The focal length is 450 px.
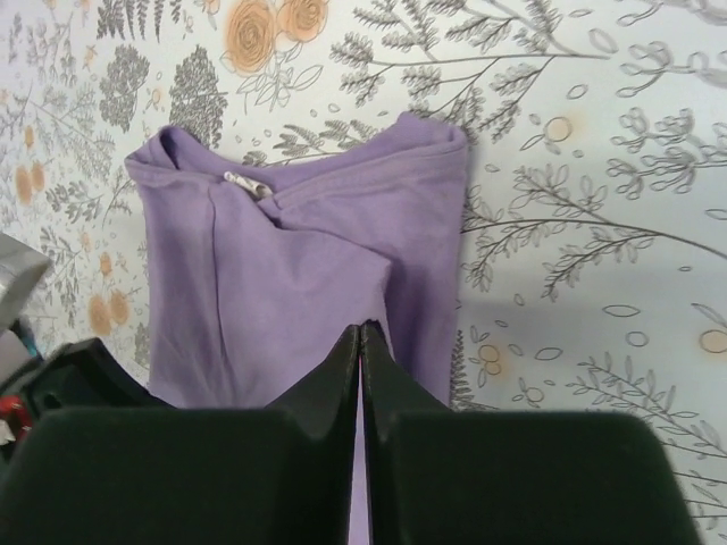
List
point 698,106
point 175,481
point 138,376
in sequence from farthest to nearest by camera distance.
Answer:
point 138,376 → point 698,106 → point 175,481

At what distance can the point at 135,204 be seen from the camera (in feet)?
1.099

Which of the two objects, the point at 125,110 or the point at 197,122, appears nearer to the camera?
the point at 197,122

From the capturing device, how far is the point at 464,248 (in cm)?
19.1

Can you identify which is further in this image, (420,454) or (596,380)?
(596,380)

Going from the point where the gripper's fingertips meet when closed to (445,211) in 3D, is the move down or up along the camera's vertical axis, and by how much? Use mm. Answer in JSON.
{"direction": "up", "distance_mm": 45}

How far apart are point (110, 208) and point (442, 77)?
0.295 metres

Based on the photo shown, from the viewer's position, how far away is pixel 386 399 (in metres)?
0.085

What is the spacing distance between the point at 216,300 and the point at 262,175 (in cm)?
8.6

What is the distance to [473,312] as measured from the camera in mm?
193

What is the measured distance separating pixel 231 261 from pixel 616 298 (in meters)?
0.202

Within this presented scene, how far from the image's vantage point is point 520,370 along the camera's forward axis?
185 mm

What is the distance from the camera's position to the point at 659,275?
0.152m

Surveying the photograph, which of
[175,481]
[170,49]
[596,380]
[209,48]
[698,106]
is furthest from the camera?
[170,49]

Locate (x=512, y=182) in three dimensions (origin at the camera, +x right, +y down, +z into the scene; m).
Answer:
(0.059, -0.038, 0.175)

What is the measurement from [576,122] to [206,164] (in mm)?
210

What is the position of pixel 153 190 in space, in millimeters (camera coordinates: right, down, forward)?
(-137, -57, 290)

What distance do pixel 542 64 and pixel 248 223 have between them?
6.42 inches

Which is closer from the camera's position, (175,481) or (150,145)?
(175,481)

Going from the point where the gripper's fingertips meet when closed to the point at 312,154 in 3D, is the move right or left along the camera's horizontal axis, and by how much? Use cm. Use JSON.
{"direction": "left", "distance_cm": 2.5}

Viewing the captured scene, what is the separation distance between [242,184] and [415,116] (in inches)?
4.19

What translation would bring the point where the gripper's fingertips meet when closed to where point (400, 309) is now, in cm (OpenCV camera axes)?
(1.8, -0.5, 5.4)

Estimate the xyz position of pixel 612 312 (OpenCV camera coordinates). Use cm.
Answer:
(9.1, 1.3, 16.2)

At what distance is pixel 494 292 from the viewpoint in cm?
18.6

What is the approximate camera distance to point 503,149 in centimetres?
17.6

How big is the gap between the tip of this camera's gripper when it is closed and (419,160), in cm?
7.1

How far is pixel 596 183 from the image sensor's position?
0.159m
